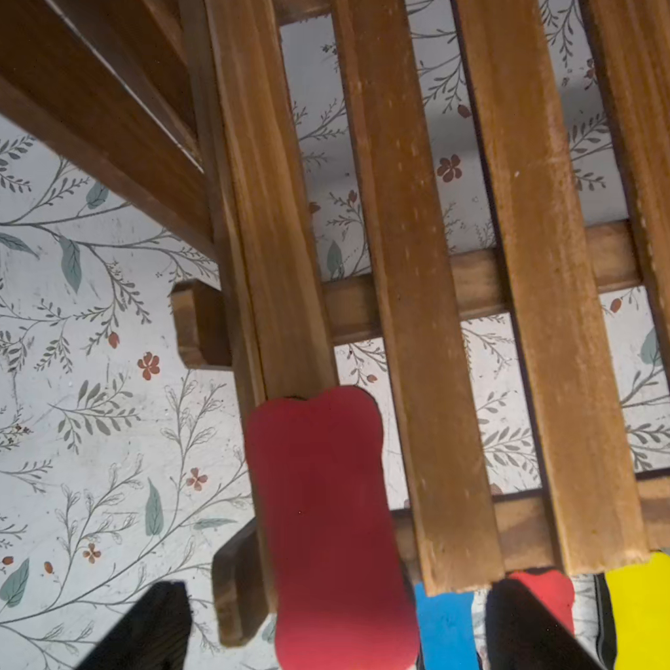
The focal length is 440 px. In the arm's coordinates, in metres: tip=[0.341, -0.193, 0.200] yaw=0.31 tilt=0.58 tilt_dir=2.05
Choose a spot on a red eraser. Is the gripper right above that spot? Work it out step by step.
Red eraser: pixel (346, 627)
Spot straight below the gripper: (336, 577)
Offset right in the image ≈ 0.003 m
Offset up in the image ≈ -0.011 m
Image right, in the arm's axes = (cos(yaw), sin(yaw)) = (cos(0.31), sin(0.31)) = (0.952, 0.305)
Image up, in the arm's axes = (-sin(yaw), cos(yaw)) = (-0.305, 0.952)
Move = offset right × image right + offset up × image up = 0.003 × (0.952, 0.305) + (-0.011) × (-0.305, 0.952) = (0.006, -0.010) m
Goal = tip + move = (0.341, -0.193) + (0.006, -0.010) = (0.347, -0.203) m
Length of the move = √(0.006² + (-0.010)²) = 0.012 m
Lined up (within 0.02 m)? 0.012 < 0.02, so yes
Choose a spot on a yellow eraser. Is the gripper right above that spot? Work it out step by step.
Yellow eraser: pixel (651, 666)
Spot straight below the gripper: (336, 577)
Offset right in the image ≈ 0.157 m
Offset up in the image ≈ -0.093 m
Image right, in the arm's axes = (cos(yaw), sin(yaw)) = (cos(0.31), sin(0.31)) = (0.952, 0.305)
Image up, in the arm's axes = (-sin(yaw), cos(yaw)) = (-0.305, 0.952)
Move = offset right × image right + offset up × image up = 0.157 × (0.952, 0.305) + (-0.093) × (-0.305, 0.952) = (0.178, -0.041) m
Goal = tip + move = (0.341, -0.193) + (0.178, -0.041) = (0.519, -0.234) m
Length of the move = √(0.178² + (-0.041)²) = 0.183 m
Lined up (within 0.02 m)? 0.183 ≥ 0.02, so no
